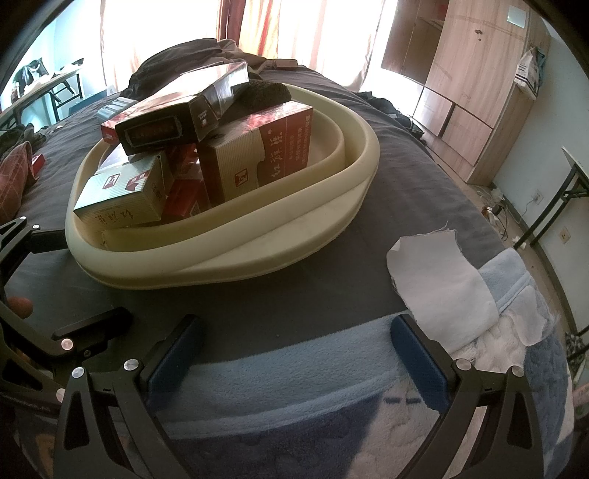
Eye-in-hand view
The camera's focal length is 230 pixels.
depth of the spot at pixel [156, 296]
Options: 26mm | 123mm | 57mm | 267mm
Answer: 123mm
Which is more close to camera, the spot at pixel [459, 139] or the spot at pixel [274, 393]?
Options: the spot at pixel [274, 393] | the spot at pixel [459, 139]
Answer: the spot at pixel [274, 393]
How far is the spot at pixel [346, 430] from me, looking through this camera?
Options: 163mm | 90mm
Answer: 90mm
